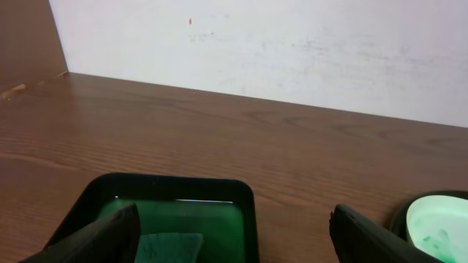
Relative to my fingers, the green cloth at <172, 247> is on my left.
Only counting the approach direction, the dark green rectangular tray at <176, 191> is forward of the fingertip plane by one hundred fifty-nine millimetres.
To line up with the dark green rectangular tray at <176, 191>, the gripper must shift left.
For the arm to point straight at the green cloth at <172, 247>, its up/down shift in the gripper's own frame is one hundred twenty-three millimetres down.
